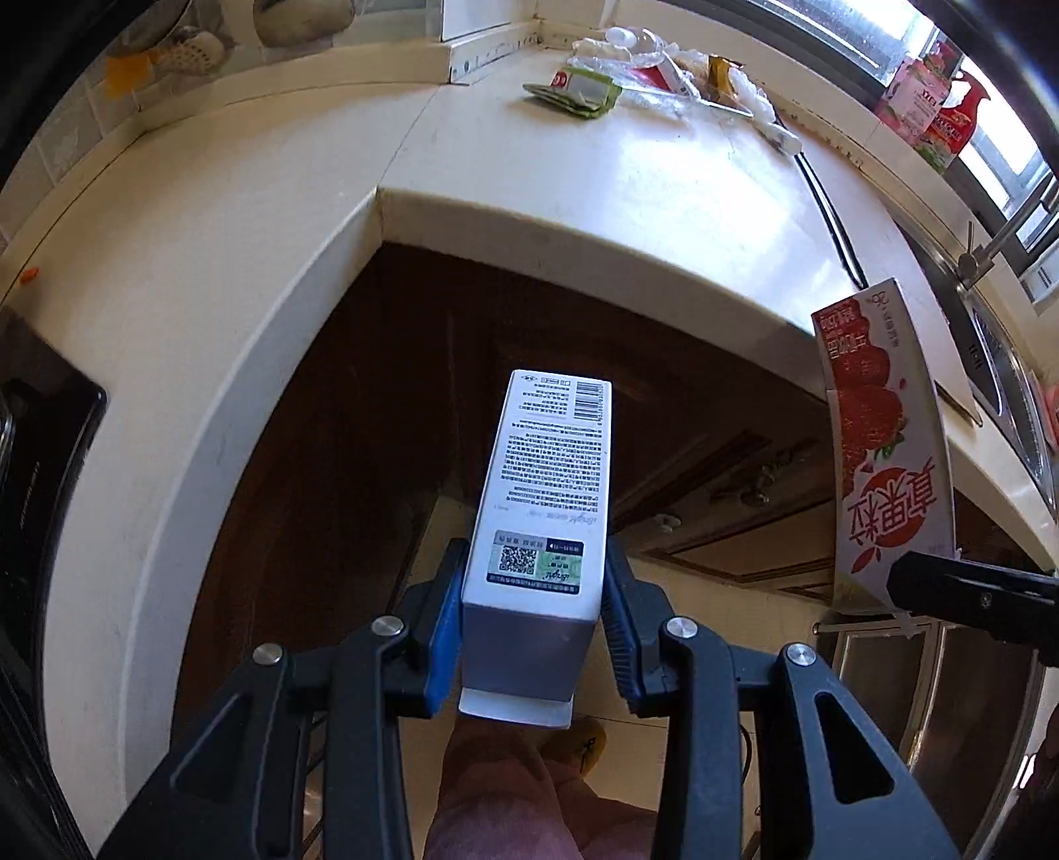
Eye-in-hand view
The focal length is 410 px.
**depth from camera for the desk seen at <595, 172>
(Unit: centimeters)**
19.8 centimeters

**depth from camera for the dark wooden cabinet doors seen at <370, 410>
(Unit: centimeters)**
33.4 centimeters

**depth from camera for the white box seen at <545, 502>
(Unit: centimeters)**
10.9 centimeters

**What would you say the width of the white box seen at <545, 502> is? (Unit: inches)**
1.3 inches

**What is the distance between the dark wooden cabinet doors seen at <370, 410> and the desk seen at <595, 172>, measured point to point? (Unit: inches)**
10.1 inches

